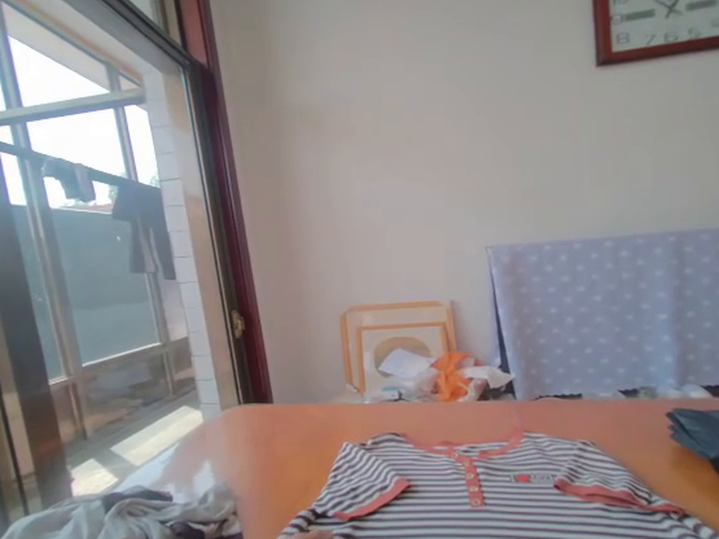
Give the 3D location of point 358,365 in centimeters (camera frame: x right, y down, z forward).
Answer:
(-0.7, 57.5, 179.9)

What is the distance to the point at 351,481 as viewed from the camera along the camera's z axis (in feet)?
2.06

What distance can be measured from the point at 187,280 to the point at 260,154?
878mm

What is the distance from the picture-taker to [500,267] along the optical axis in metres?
1.48

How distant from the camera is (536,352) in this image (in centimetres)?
147.8

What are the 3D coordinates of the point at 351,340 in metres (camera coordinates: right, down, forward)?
(-0.040, 0.429, 1.812)

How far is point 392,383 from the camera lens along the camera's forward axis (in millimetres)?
1622

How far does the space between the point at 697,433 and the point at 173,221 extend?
1769 mm

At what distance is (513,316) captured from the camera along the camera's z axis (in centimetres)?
146.1

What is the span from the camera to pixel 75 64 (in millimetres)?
2893

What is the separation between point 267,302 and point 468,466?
4.767ft

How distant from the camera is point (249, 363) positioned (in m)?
1.67

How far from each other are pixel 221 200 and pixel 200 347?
80.5 centimetres

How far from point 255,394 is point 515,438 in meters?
1.22

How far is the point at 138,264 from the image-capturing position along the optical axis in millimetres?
2761

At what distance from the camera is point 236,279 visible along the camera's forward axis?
164.1 centimetres

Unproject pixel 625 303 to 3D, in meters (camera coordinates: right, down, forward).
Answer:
(0.942, 0.166, 1.447)

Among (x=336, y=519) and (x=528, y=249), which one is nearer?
(x=336, y=519)

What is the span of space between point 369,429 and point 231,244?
106.5 cm
